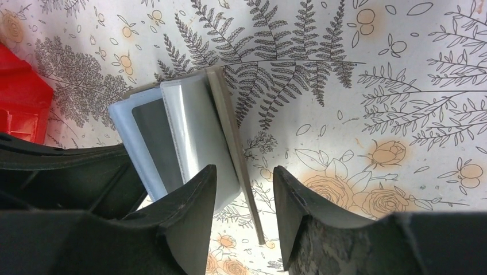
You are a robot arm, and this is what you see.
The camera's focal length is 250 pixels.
Please say if the small grey folding card holder located at <174, 121> is on the left or right of the tool.
=> left
